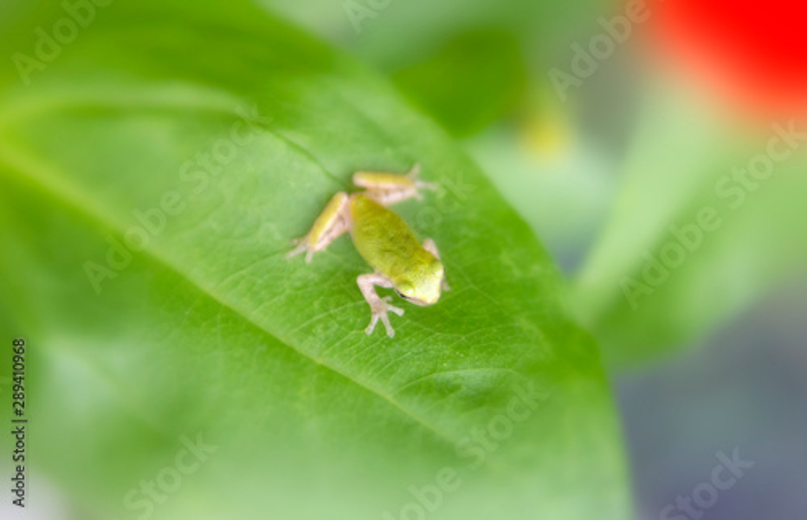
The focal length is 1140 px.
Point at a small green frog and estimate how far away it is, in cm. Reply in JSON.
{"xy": [381, 243], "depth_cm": 14.3}
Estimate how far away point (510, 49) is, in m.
0.177
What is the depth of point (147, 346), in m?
0.129
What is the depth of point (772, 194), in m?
0.180
